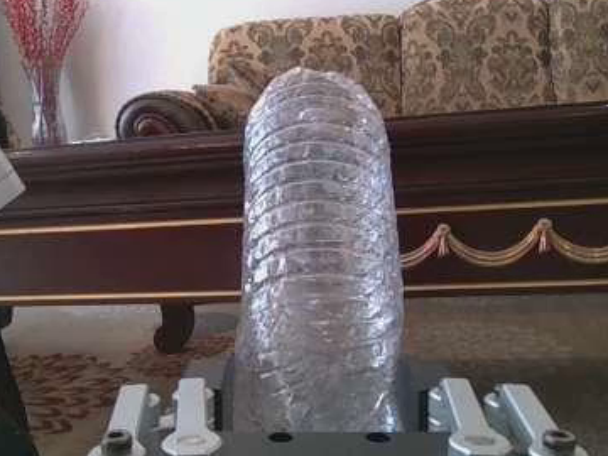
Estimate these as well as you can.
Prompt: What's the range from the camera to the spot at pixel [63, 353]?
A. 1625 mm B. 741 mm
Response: A

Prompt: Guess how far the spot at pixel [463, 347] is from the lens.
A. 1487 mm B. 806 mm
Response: A

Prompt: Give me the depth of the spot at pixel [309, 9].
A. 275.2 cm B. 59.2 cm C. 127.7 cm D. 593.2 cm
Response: A

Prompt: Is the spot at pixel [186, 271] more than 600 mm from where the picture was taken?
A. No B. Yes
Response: B

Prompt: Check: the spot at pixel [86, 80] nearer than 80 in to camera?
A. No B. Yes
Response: A

